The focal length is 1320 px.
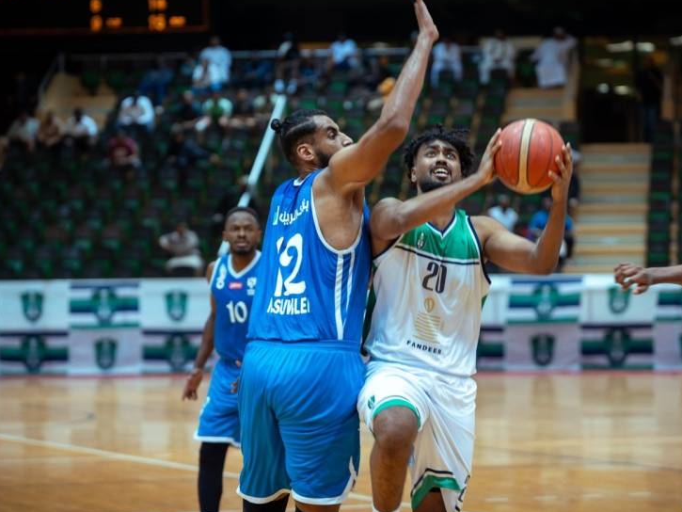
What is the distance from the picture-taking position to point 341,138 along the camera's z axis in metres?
5.24

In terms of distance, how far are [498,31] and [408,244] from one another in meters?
18.2

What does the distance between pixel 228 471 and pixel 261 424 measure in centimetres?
512

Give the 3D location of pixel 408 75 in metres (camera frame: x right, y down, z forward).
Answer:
(0.24, -0.65, 4.75)

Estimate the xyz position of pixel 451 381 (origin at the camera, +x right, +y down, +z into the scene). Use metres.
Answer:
(0.44, 0.50, 5.26)

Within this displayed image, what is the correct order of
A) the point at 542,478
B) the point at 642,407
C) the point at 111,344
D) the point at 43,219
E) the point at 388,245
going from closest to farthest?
the point at 388,245, the point at 542,478, the point at 642,407, the point at 111,344, the point at 43,219

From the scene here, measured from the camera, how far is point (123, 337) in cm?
1768

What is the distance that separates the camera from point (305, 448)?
186 inches

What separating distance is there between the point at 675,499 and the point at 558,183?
4090 millimetres

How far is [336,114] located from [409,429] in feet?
55.8

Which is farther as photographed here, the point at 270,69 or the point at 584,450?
the point at 270,69

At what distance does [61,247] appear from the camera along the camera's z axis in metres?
20.5

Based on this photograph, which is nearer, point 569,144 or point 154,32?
point 569,144

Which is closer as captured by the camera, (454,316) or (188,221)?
(454,316)

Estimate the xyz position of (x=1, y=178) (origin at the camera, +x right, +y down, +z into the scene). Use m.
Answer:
(-5.76, -1.32, 22.49)

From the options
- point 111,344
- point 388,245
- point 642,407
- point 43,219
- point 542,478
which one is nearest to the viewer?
point 388,245

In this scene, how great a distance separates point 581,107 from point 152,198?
9437mm

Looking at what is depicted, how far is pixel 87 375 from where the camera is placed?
58.1 ft

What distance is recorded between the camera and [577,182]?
21.1 metres

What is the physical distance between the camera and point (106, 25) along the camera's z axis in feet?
62.9

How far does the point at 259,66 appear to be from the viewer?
23.1m

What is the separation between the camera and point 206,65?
2294 centimetres

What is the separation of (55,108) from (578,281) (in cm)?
1174
